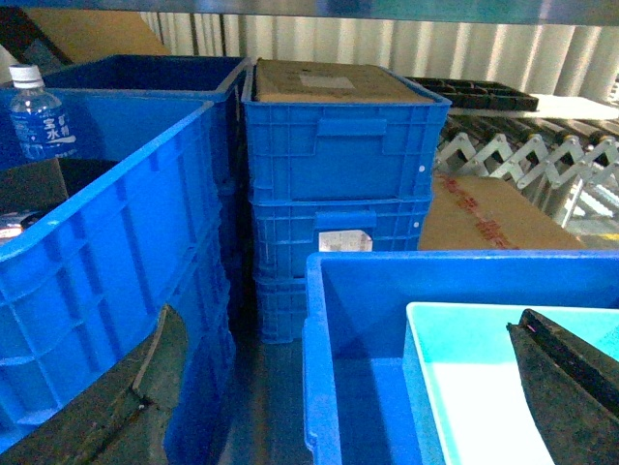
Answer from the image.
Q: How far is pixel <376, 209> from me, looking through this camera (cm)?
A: That's 66.3 cm.
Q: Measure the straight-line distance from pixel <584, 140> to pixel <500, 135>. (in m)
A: That's roughly 0.271 m.
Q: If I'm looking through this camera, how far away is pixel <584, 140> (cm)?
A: Roughly 114.8 cm from the viewpoint.
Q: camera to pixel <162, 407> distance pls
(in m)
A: The depth is 0.086 m.
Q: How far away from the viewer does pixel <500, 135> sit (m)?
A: Pixel <500, 135> sits about 1.103 m away.
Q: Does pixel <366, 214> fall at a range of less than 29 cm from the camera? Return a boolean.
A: false
